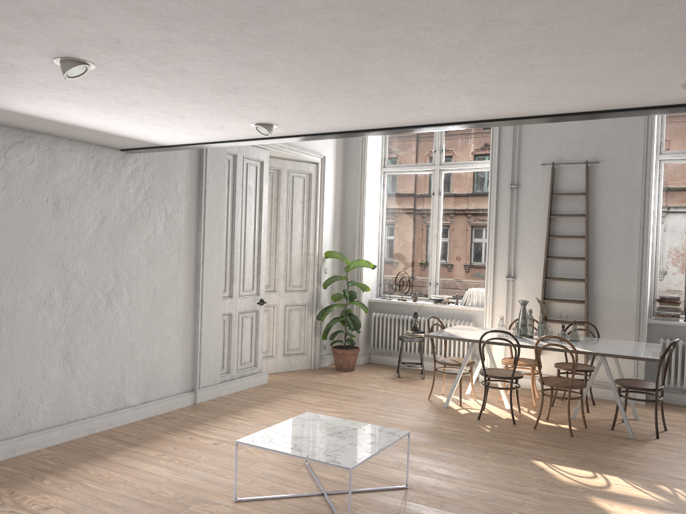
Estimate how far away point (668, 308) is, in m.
6.92
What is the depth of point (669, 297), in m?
6.93
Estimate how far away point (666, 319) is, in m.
6.91
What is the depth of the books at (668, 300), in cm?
693.6
